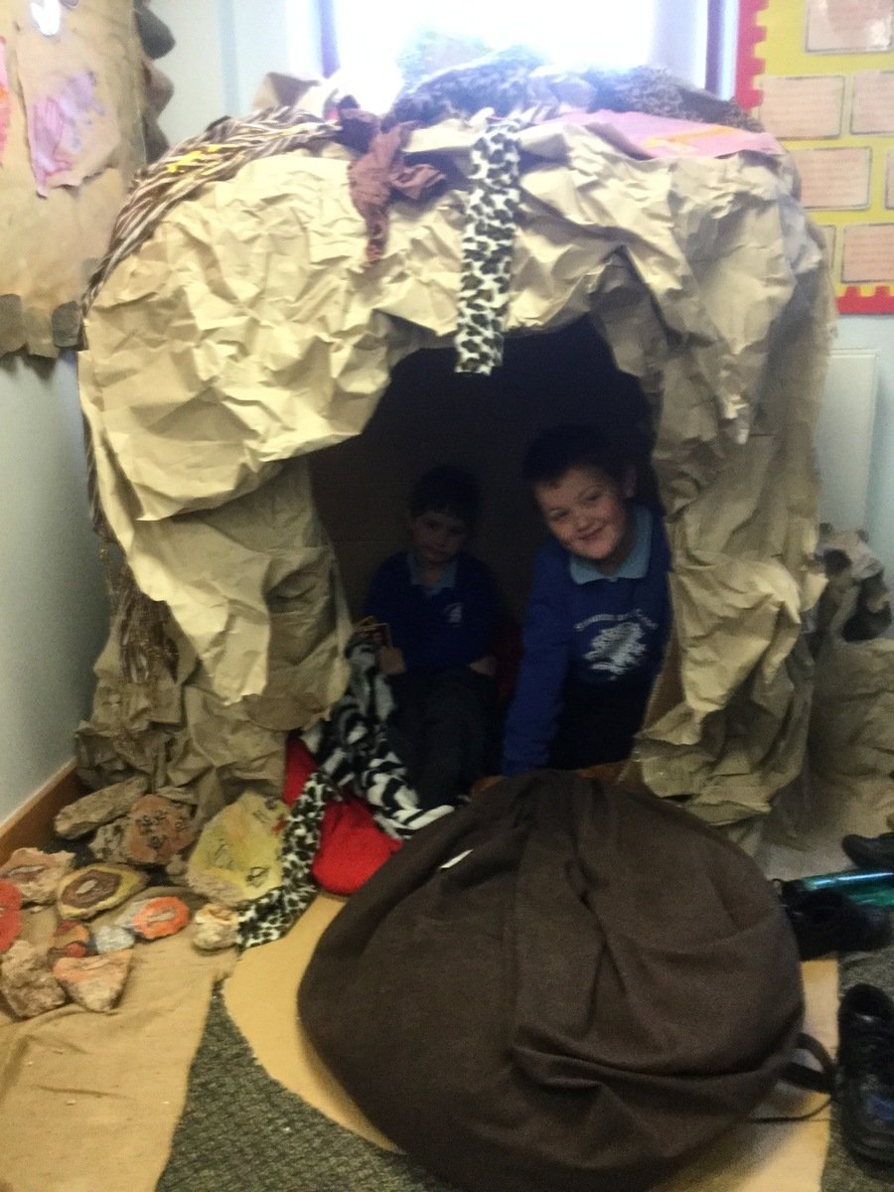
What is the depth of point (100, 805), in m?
1.579
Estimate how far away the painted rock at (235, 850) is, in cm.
145.3
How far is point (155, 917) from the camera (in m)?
1.379
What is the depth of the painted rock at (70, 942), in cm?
133.5
